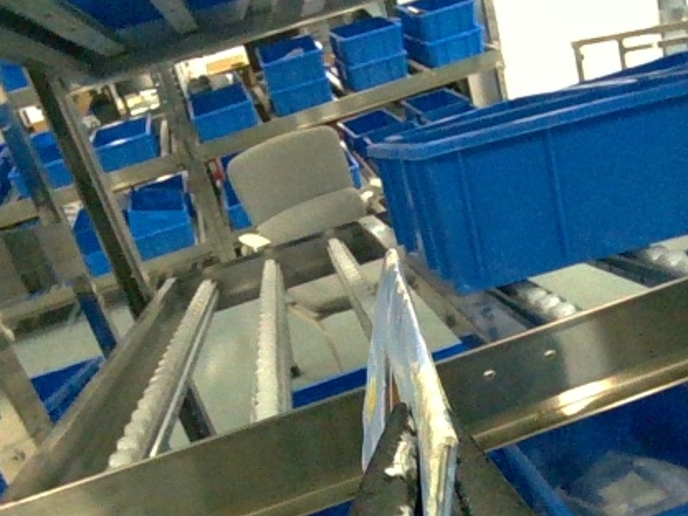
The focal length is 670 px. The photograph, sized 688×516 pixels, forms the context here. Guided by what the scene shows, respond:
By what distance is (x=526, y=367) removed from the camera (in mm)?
601

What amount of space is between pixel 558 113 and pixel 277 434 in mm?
427

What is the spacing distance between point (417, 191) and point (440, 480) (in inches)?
27.97

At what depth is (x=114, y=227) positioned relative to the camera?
1.17 metres

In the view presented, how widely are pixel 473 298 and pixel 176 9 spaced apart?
2.174 feet

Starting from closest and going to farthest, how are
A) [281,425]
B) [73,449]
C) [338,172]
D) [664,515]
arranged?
[281,425]
[73,449]
[664,515]
[338,172]

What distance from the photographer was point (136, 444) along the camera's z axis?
685 millimetres

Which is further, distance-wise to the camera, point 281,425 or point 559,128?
point 559,128

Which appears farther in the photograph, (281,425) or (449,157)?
(449,157)

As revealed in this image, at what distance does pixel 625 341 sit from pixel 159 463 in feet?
1.43

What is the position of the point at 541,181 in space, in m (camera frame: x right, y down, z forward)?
(0.213, -0.083, 0.717)

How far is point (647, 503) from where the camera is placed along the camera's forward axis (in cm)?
108.6

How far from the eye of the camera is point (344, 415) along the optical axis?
1.910ft

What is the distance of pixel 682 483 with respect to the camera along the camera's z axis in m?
1.09

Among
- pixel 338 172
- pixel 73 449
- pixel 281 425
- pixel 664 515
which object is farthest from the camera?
pixel 338 172

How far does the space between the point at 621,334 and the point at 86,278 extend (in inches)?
36.93

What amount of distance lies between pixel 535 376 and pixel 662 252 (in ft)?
0.87

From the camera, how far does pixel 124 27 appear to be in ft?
3.83

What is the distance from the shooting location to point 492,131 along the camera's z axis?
685mm

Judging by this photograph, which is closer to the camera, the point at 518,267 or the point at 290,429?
the point at 290,429

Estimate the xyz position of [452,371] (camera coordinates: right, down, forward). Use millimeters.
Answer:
(95, 100, 581)

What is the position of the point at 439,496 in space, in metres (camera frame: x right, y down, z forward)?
(0.011, 0.028, 0.078)

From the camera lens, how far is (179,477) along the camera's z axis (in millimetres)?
594
